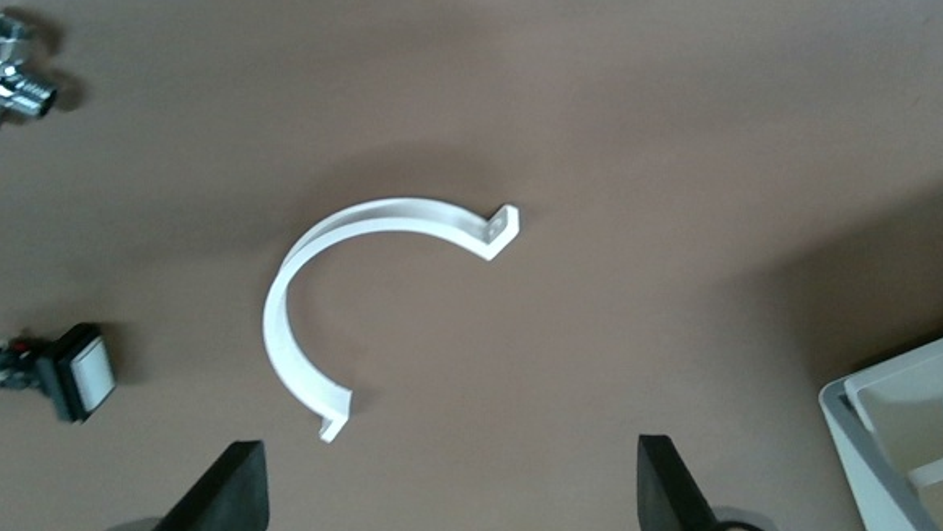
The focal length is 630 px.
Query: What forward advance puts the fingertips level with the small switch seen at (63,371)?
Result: 18.5 centimetres or so.
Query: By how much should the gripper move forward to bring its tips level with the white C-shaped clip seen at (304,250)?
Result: 18.6 centimetres or so.
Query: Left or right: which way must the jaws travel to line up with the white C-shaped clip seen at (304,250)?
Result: Left, no doubt.
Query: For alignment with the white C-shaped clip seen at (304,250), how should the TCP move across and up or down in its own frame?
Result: Move the gripper 9.5 centimetres to the left and 2.5 centimetres up.
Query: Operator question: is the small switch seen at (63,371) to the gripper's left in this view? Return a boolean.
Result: true
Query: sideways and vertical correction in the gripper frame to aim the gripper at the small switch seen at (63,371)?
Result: To center the small switch seen at (63,371) on the tool axis, the gripper moves 23.5 centimetres to the left and 4.4 centimetres down.
